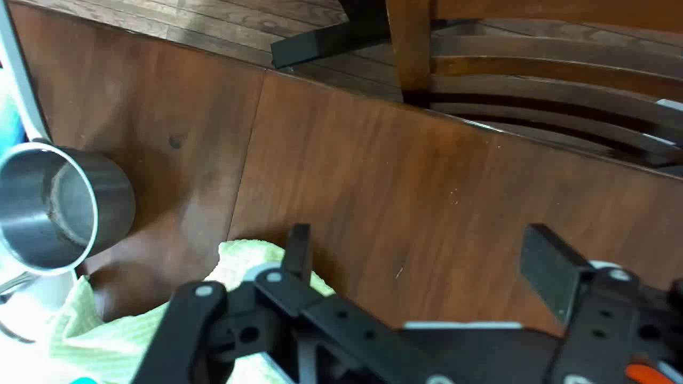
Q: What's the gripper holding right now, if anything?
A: Nothing, there's no object between its open fingers.
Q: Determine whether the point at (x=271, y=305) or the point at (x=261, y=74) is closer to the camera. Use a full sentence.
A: Comparing the point at (x=271, y=305) with the point at (x=261, y=74), the nearer to the camera is the point at (x=271, y=305).
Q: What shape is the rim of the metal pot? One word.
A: Round
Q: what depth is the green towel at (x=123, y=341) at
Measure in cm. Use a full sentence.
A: The distance between the lens and the green towel at (x=123, y=341) is 49.1 cm.
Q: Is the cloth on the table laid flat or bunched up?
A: Bunched up
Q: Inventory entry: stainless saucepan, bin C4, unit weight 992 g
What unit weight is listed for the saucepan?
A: The listed unit weight is 992 g.
